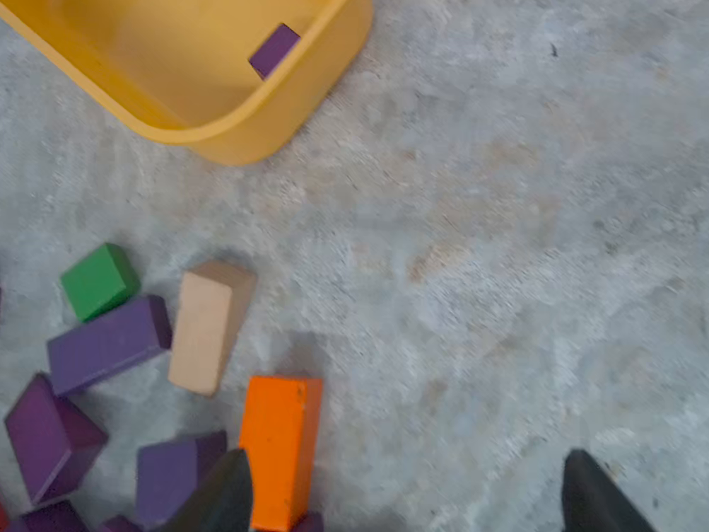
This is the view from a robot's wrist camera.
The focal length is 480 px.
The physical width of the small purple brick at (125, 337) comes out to 1.2 in.
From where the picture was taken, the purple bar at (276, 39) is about 10.6 in away.
